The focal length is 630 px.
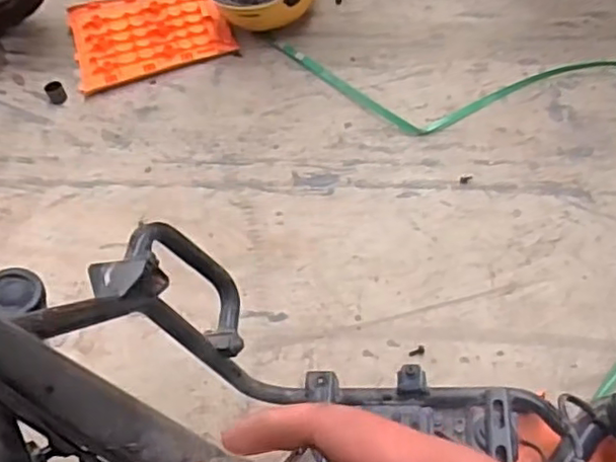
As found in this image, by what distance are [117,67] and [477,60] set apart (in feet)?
2.443

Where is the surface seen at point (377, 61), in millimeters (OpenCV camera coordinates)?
(145, -350, 1300)

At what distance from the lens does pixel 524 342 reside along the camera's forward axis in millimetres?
903

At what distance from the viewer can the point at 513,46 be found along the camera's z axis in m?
1.290

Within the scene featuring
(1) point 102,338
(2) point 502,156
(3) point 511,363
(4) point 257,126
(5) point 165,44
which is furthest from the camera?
(5) point 165,44

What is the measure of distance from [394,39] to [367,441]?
1208mm

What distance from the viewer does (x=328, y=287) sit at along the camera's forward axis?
1013 millimetres

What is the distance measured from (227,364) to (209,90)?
81.2 cm

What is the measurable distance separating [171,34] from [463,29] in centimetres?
62.7

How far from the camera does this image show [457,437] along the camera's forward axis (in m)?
0.622

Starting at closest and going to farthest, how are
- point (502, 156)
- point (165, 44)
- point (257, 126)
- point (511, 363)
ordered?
point (511, 363) < point (502, 156) < point (257, 126) < point (165, 44)

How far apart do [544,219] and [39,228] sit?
86.8cm

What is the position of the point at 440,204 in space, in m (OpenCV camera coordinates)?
(0.230, -0.047, 1.077)

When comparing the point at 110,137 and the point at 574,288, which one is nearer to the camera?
the point at 574,288

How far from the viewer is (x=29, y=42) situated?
1433mm

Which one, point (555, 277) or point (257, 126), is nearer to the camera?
point (555, 277)

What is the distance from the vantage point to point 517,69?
1.243 m

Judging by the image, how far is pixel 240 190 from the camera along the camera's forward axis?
113.7 cm

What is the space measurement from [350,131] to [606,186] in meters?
0.475

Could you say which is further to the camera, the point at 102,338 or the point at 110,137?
the point at 110,137

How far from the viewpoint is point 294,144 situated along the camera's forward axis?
1.197 metres

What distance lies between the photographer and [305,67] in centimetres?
129.6

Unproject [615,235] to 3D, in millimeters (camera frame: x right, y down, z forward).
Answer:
(504, 7, 994)
